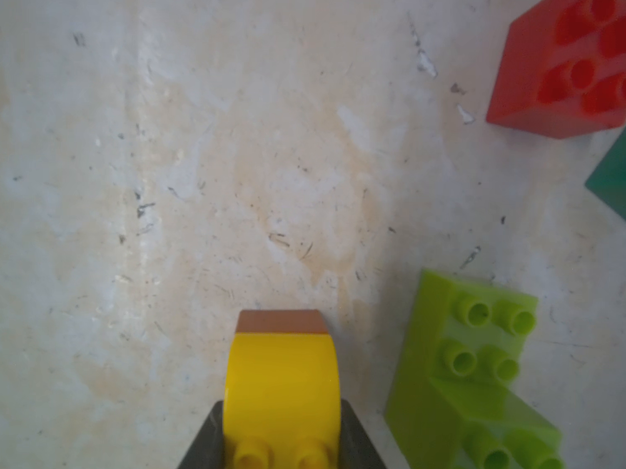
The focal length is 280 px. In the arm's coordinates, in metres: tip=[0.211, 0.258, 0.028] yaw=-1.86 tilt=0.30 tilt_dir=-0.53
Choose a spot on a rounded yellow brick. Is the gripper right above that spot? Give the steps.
Rounded yellow brick: at (281, 370)
Where the gripper would land: (285, 407)
Gap right in the image ≈ -0.002 m
Gap up in the image ≈ 0.022 m
Image right, in the arm's axes = (cos(yaw), sin(yaw)) = (cos(-1.86), sin(-1.86)) = (-0.285, -0.958)
Image up, in the arm's axes = (-sin(yaw), cos(yaw)) = (0.958, -0.285)
Move = gap right × image right + gap up × image up = -0.002 × (-0.285, -0.958) + 0.022 × (0.958, -0.285) = (0.022, -0.004) m
Target = tip + move = (0.211, 0.258) + (0.022, -0.004) = (0.233, 0.254) m
Length of the move = √(0.022² + (-0.004)²) = 0.022 m
Lined up (within 0.02 m)? 0.022 ≥ 0.02, so no
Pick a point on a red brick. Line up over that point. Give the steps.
Red brick: at (577, 64)
Where the gripper would land: (285, 407)
Gap right in the image ≈ 0.083 m
Gap up in the image ≈ 0.101 m
Image right, in the arm's axes = (cos(yaw), sin(yaw)) = (cos(-1.86), sin(-1.86)) = (-0.285, -0.958)
Image up, in the arm's axes = (-sin(yaw), cos(yaw)) = (0.958, -0.285)
Move = gap right × image right + gap up × image up = 0.083 × (-0.285, -0.958) + 0.101 × (0.958, -0.285) = (0.073, -0.108) m
Target = tip + move = (0.211, 0.258) + (0.073, -0.108) = (0.284, 0.150) m
Length of the move = √(0.073² + (-0.108)²) = 0.130 m
Lined up before moving (within 0.02 m)? 0.130 ≥ 0.02, so no
